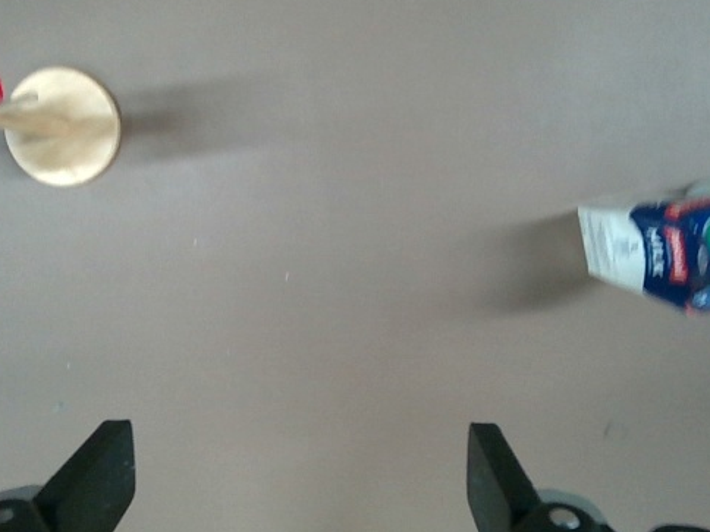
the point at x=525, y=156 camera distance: 60 cm.
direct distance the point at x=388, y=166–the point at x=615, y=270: 25 cm.
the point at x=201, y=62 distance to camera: 59 cm.
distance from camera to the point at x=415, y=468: 66 cm.
